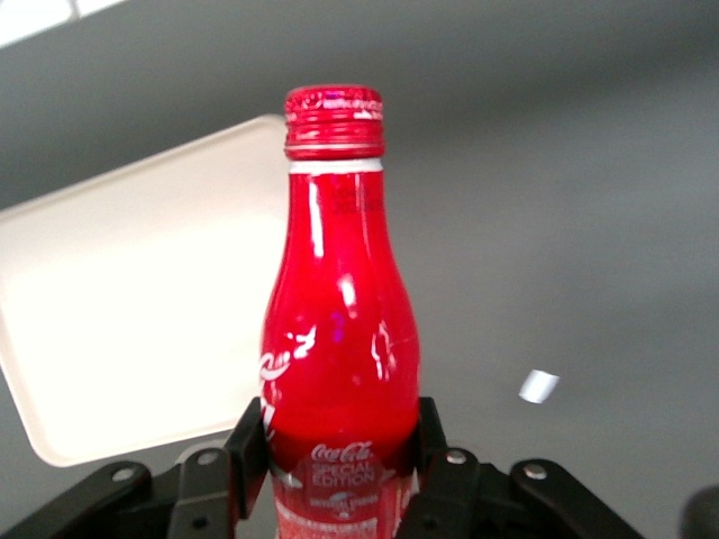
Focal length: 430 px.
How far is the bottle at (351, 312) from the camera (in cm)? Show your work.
Actual size ~ 4.4 cm
Opposite edges: (266, 312), (411, 312)
Apparent size = 411 - 266 = 145 px
Distance = focal length * actual size / apparent size = 430 * 4.4 / 145 = 13.0 cm
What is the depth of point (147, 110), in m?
0.382
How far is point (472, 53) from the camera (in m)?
0.344
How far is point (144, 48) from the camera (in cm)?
37.6
